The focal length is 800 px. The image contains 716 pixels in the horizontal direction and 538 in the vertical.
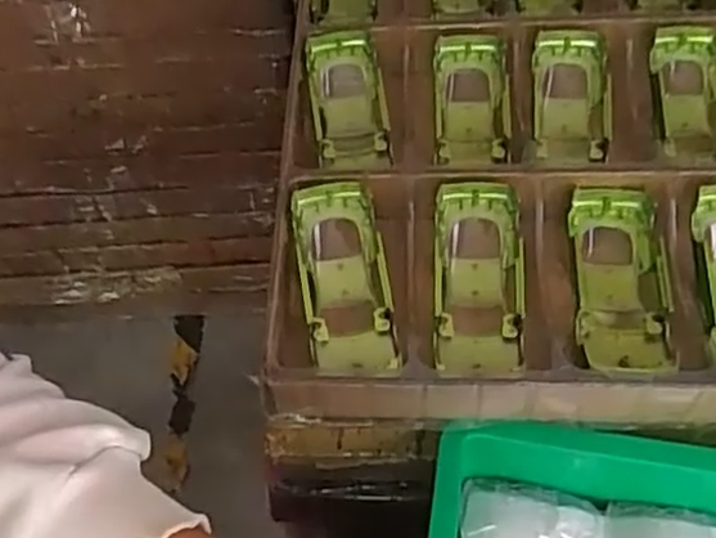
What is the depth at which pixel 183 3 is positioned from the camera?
2.542 feet

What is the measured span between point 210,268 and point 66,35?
39.2 cm

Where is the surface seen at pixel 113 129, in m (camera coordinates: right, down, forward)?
(-0.285, -0.163, 0.923)

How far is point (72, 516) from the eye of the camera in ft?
0.91

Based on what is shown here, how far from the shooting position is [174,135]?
0.93m

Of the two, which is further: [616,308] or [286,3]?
[286,3]

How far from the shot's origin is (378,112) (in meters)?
0.60

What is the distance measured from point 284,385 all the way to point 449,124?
0.26m

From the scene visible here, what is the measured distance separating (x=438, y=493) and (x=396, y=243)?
6.63 inches

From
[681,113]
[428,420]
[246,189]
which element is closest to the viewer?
[428,420]

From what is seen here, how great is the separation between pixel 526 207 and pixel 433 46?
0.527ft

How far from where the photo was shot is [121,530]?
0.905 ft

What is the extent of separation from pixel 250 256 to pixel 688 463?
2.402 feet

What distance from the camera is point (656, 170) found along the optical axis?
0.51 m

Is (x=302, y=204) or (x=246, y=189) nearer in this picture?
(x=302, y=204)

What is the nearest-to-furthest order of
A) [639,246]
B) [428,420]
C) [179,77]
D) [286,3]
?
[428,420] → [639,246] → [286,3] → [179,77]

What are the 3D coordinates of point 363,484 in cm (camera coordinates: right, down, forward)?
(0.3, 14.9, 55.2)

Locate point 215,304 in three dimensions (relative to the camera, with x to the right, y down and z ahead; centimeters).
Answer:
(-20.5, 5.1, 114.2)

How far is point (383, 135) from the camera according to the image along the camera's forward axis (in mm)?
575

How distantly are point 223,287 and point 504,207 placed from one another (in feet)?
2.21

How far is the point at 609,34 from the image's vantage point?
1.939 feet

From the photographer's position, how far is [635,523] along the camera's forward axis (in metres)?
0.48

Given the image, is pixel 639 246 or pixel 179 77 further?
pixel 179 77
